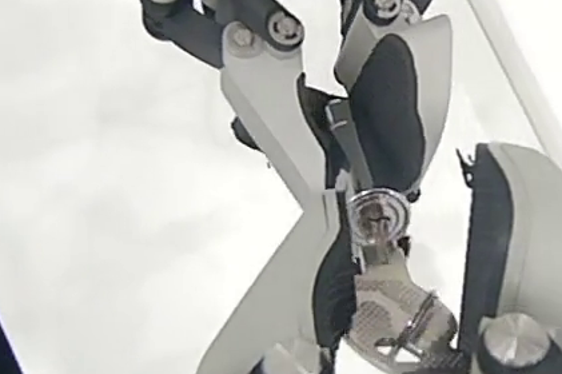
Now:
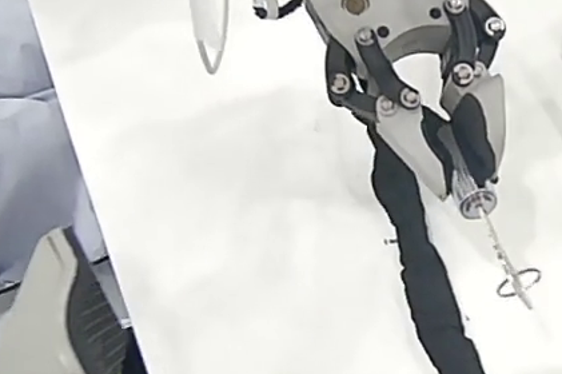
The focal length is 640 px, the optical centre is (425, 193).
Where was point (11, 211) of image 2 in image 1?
out of view
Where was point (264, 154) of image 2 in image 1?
[125, 55]
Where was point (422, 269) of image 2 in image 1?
hidden
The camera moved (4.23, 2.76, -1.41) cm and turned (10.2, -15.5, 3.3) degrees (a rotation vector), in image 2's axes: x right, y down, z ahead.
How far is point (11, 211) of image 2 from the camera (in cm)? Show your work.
Same point in image 1: out of view, so can't triangulate
Depth by eye: about 65.5 cm
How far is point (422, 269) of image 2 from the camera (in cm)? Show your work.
Same point in image 1: hidden, so can't triangulate
Depth by eye: about 44.9 cm
